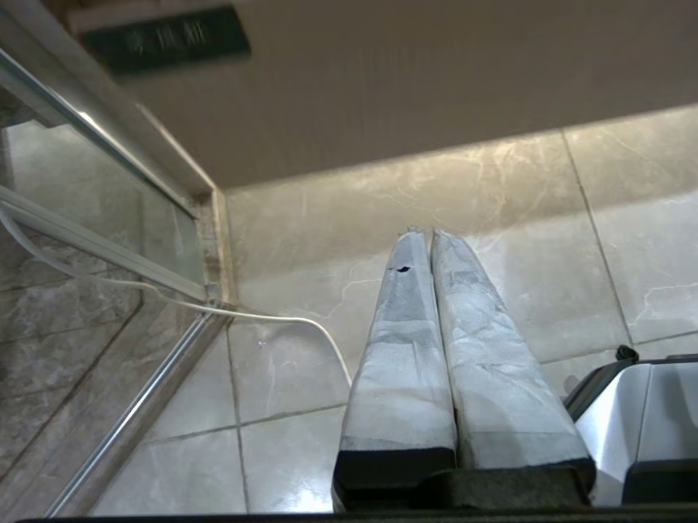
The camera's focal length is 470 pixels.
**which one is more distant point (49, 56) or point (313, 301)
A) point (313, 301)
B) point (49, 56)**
A

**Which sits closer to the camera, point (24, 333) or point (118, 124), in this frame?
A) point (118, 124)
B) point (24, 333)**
A

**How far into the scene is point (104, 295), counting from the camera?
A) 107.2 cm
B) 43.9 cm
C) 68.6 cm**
C

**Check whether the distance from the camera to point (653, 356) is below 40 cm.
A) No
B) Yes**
A

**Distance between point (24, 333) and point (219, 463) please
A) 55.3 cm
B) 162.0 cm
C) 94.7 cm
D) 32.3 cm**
D

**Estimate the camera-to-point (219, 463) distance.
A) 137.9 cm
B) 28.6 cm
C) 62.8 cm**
C

